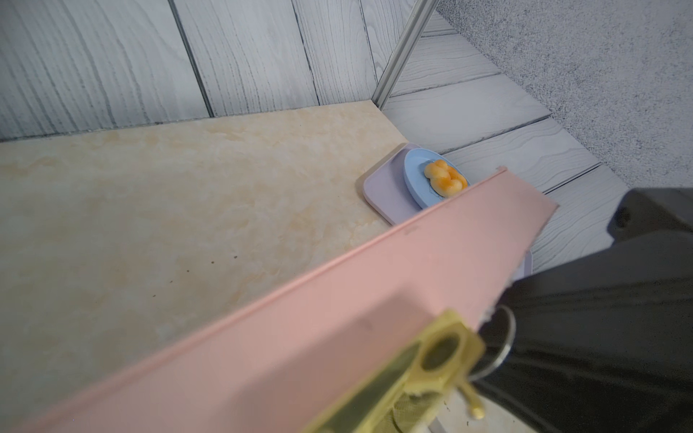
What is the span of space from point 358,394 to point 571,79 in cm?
64.4

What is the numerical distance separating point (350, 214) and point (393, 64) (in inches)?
15.42

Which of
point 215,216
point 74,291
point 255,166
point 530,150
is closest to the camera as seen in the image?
point 74,291

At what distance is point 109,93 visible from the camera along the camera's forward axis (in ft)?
0.865

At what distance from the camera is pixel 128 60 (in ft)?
0.845

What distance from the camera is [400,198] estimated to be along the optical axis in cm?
46.2

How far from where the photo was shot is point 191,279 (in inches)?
9.49

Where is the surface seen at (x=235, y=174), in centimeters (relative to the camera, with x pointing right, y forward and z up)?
(-16.0, 32.9, 6.7)

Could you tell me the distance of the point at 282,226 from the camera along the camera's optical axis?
1.049 ft

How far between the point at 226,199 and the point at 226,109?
154mm

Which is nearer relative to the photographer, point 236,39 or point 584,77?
point 236,39

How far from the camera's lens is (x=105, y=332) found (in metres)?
0.195

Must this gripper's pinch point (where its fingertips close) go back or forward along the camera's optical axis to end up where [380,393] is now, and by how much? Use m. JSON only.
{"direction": "back", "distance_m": 0.050}

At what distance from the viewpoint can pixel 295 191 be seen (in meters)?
0.360

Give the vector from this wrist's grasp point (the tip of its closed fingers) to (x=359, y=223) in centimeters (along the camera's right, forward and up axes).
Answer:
(1.0, 29.0, 5.6)

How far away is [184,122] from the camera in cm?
33.3

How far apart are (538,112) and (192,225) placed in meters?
0.642

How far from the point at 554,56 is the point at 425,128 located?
0.860 feet

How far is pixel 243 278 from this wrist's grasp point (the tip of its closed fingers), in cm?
20.8

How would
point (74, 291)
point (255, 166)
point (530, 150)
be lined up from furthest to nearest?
point (530, 150), point (255, 166), point (74, 291)

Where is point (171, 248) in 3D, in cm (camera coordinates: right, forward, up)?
(-18.6, 24.8, -2.0)

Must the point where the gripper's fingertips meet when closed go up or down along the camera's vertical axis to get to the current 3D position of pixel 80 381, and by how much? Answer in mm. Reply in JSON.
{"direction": "down", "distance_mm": 54}

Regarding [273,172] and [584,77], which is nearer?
[273,172]

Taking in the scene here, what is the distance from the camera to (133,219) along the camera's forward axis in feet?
0.800

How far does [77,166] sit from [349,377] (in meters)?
0.355

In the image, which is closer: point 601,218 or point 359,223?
point 359,223

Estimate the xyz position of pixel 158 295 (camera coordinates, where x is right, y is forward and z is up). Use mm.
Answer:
(-180, 223, -59)
